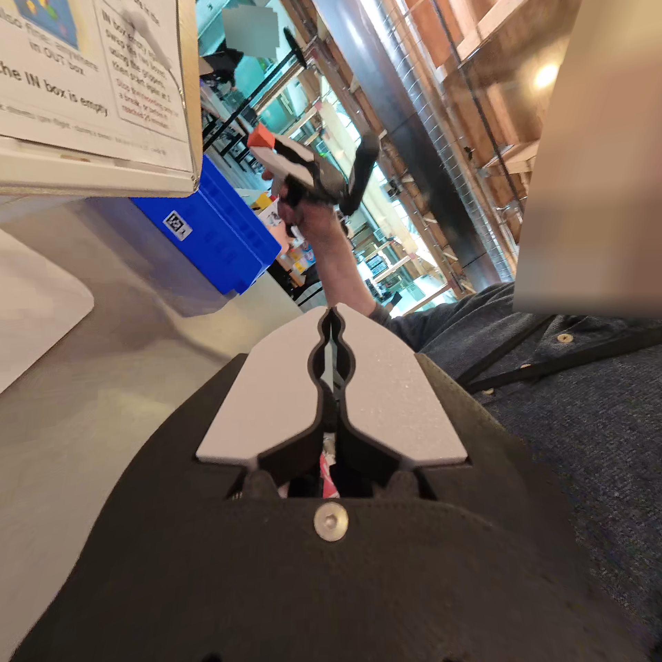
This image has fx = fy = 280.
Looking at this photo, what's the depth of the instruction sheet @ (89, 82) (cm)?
14.2 centimeters
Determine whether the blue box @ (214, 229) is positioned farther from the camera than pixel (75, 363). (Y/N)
Y
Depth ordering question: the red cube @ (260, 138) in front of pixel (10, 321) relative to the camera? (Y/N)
N
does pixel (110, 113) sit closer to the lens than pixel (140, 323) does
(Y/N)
Y
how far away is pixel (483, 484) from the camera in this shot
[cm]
5.8 centimeters
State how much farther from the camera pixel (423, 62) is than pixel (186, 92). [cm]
274.1 centimeters
